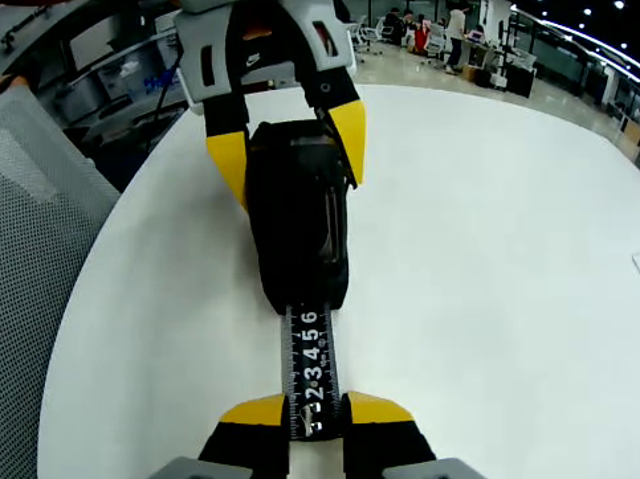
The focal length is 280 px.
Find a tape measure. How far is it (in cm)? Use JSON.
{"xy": [312, 392], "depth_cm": 11.6}
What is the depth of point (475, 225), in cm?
19.8
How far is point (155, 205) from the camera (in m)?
0.23
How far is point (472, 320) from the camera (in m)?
0.15
